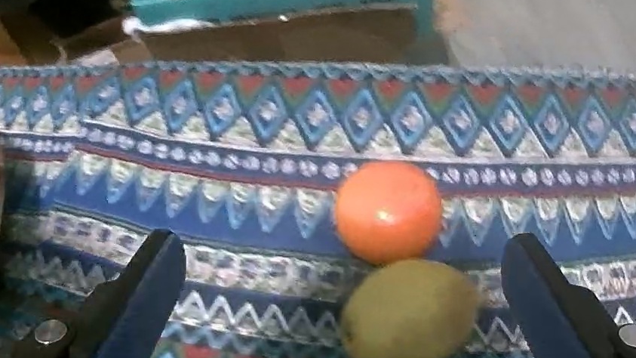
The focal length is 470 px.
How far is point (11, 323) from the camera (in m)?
0.26
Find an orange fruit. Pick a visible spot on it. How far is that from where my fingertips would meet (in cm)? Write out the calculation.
Where the fingertips would meet: at (345, 244), depth ≈ 12.9 cm
Orange fruit: at (388, 208), depth ≈ 26.3 cm
Forward = object depth - fingertip depth = 26.3 - 12.9 = 13.4 cm
Right of the fingertips ≈ 2.6 cm
Down from the fingertips ≈ 1.7 cm
Total distance = √(forward² + right² + down²) = √(13.4² + 2.6² + 1.7²) = 13.8 cm
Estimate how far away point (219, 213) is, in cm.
31.6
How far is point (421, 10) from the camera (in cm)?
53.2
